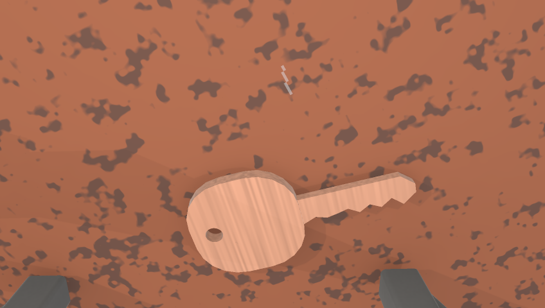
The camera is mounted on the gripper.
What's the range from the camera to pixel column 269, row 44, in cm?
Estimated at 8.0 cm.
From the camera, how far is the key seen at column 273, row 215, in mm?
Approximately 94 mm.
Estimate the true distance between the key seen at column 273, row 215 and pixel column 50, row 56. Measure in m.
They're about 0.055 m apart.
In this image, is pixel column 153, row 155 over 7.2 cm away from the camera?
Yes
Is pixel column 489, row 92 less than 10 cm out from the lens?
Yes
